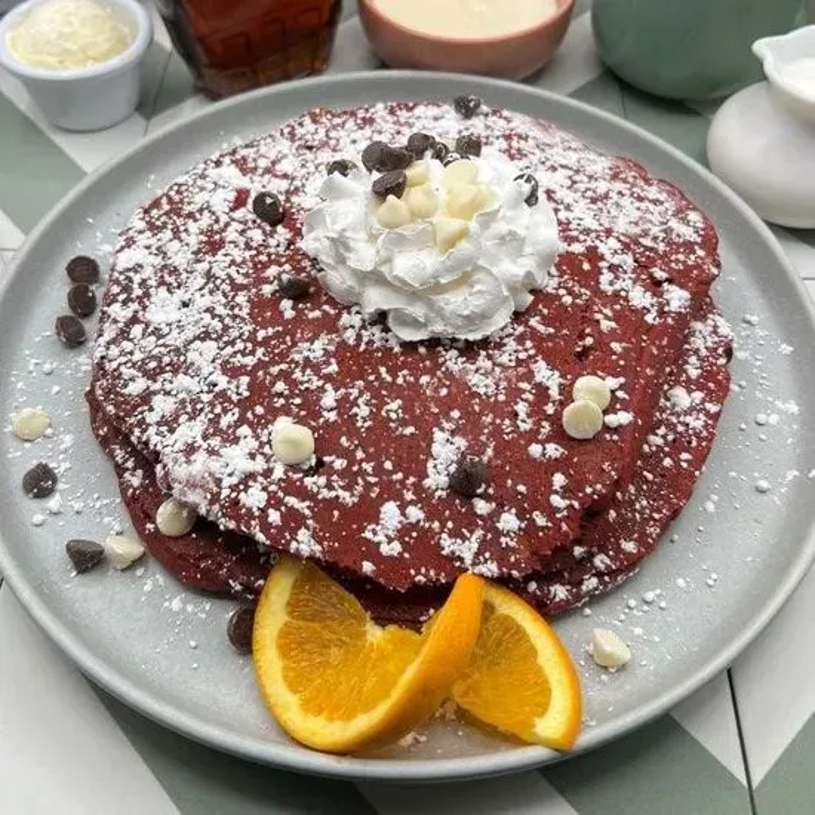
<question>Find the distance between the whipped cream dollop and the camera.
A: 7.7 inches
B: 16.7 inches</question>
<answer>B</answer>
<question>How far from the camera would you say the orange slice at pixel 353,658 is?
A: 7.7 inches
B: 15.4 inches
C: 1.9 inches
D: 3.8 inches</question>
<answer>B</answer>
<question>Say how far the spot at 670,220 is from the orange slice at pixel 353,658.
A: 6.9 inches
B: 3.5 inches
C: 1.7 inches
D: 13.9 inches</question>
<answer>A</answer>
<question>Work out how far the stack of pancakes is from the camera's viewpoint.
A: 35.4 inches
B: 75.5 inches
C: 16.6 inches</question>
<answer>C</answer>
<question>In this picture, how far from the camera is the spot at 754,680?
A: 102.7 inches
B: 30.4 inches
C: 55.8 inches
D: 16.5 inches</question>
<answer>D</answer>
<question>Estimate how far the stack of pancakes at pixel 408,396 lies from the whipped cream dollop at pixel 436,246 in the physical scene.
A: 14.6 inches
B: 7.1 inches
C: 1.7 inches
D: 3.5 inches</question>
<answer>C</answer>
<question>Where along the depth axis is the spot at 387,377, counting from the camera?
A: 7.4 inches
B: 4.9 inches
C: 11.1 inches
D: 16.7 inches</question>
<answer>D</answer>
